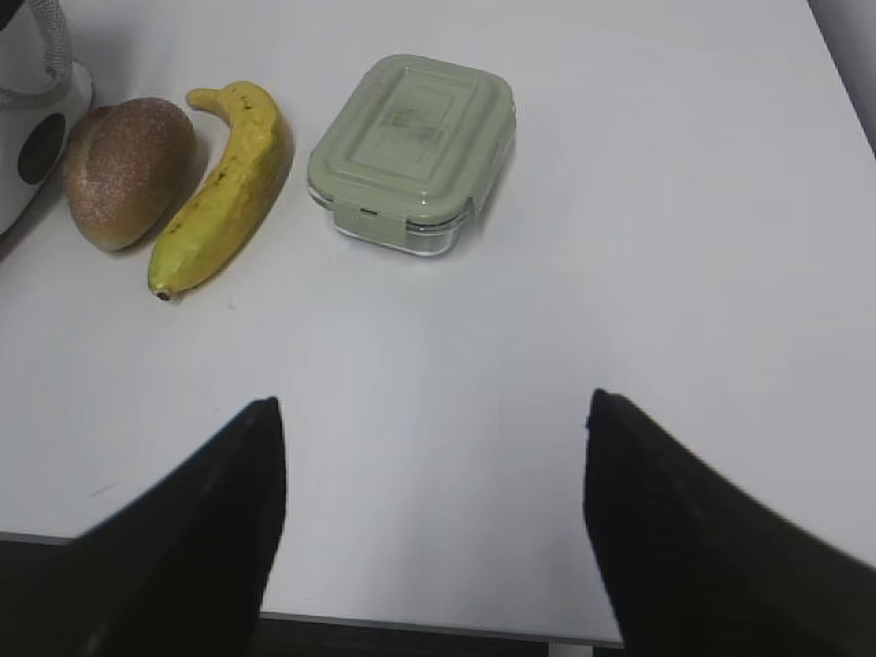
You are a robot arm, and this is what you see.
Operator: Jaw opening for the bread?
Robot: 9.9 centimeters.
Operator: From the camera, how far is the bread?
Robot: 40.6 centimeters.
Operator: Work out how far the banana is from the camera's viewpoint.
Robot: 40.6 centimeters.
